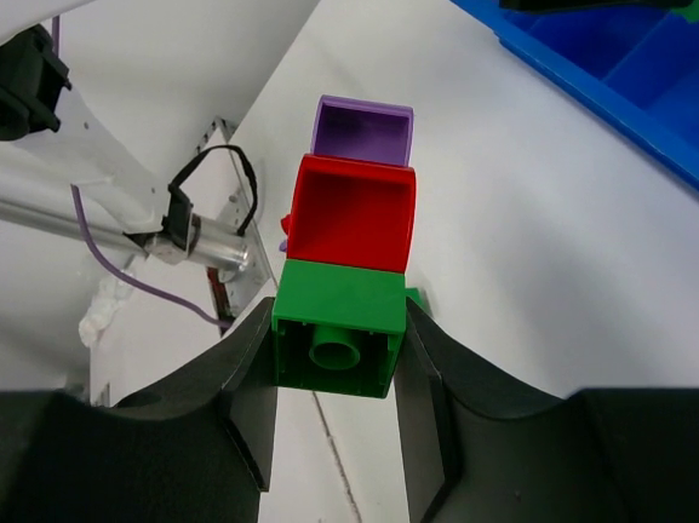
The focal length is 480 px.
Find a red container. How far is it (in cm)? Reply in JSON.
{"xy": [354, 207], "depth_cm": 12.7}
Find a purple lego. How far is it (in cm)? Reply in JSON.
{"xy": [356, 130], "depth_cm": 14.9}
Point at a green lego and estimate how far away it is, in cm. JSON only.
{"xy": [338, 316], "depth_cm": 11.2}
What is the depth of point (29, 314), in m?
1.13
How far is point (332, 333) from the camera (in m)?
0.12
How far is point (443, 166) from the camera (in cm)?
46.3
